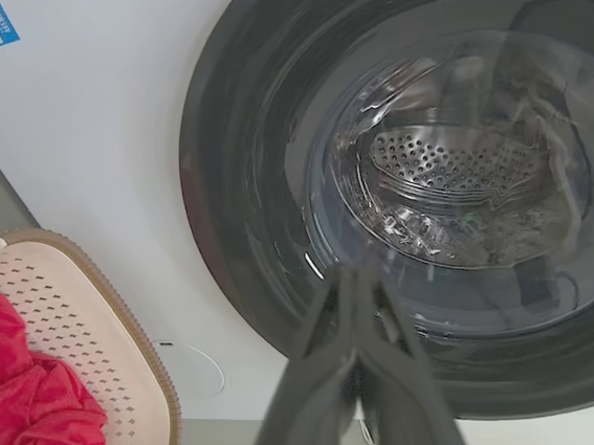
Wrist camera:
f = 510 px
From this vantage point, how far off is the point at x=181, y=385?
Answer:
about 72.8 centimetres
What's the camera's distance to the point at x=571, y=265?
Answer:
about 49.5 centimetres
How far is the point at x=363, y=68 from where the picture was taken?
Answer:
about 45.5 centimetres
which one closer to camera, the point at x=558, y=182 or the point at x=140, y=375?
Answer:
the point at x=558, y=182
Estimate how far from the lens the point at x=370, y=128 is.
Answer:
about 49.8 centimetres
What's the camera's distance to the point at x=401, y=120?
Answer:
about 48.9 centimetres
